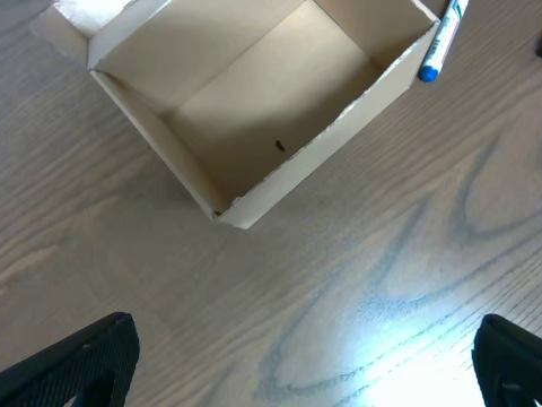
[INFO] lateral gap from the fingertips to the blue-capped white marker at (433, 62): 113 millimeters to the right.
[INFO] gripper-frame vertical shift to the blue-capped white marker at (433, 62): 43 millimeters up.
[INFO] the blue-capped white marker at (433, 62) forward separation from fingertips along the approach axis: 266 millimeters.
